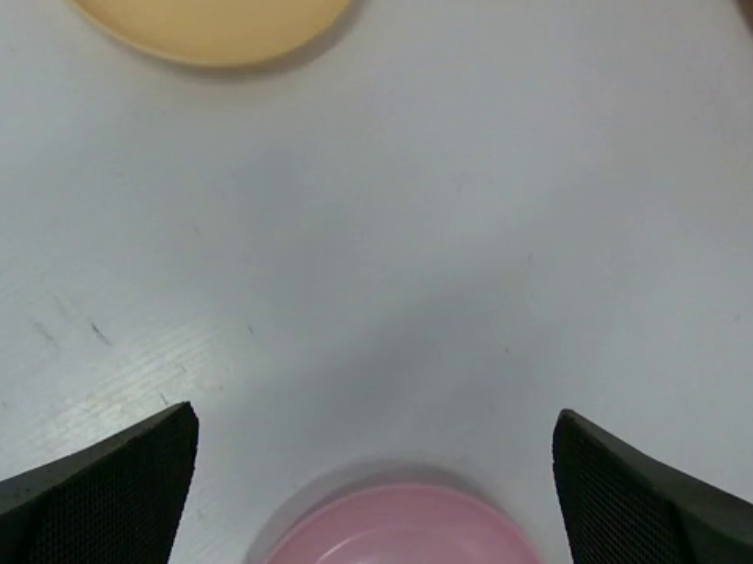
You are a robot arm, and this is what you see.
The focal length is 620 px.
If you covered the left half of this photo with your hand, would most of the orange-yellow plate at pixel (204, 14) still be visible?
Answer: No
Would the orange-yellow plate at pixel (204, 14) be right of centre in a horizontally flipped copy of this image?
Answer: Yes
